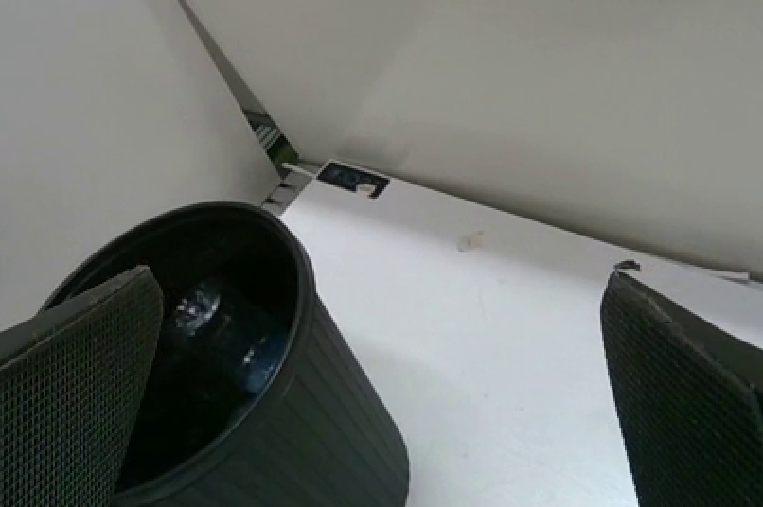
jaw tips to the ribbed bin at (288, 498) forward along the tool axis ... 81 millimetres
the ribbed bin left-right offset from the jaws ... left by 76 millimetres
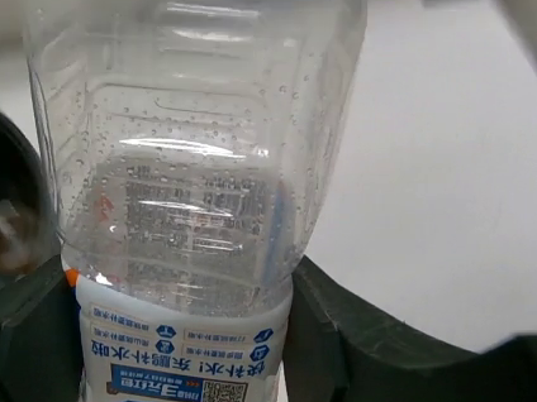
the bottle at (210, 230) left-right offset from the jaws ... right by 7 millimetres
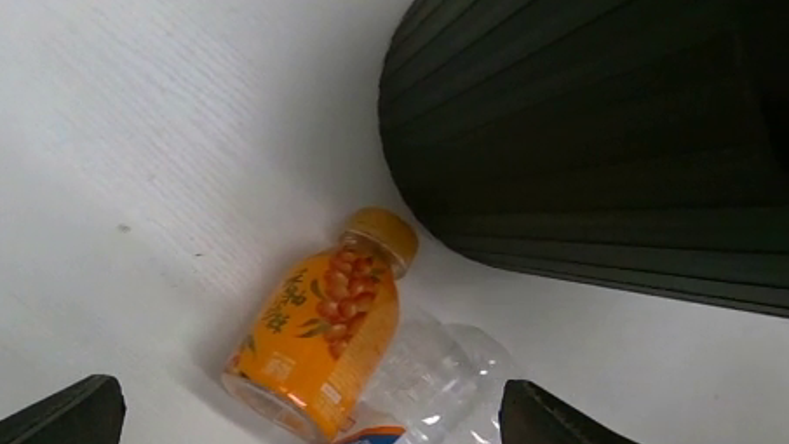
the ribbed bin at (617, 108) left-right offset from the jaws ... right by 87 millimetres
